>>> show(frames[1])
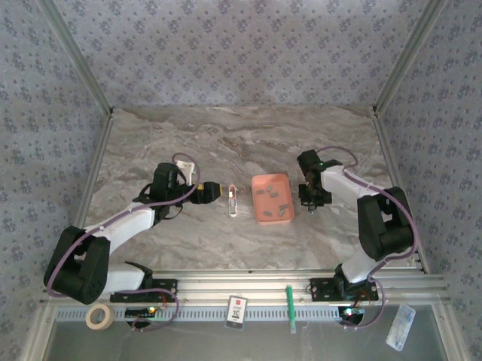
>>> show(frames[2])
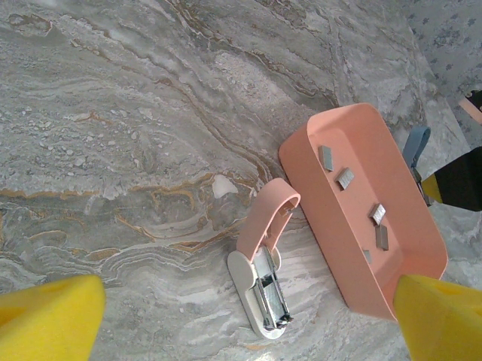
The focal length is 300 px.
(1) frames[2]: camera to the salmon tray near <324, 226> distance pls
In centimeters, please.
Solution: 24.3
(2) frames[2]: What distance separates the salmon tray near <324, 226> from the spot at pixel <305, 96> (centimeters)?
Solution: 15.0
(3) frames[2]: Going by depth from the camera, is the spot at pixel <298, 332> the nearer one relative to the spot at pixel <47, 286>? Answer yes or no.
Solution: no
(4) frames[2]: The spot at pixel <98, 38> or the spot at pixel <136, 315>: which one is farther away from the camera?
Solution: spot at pixel <98, 38>
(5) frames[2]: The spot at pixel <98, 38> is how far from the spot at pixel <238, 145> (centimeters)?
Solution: 12.7
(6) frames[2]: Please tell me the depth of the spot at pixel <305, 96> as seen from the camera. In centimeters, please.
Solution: 31.9
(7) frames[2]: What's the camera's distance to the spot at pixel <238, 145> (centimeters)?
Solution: 24.5
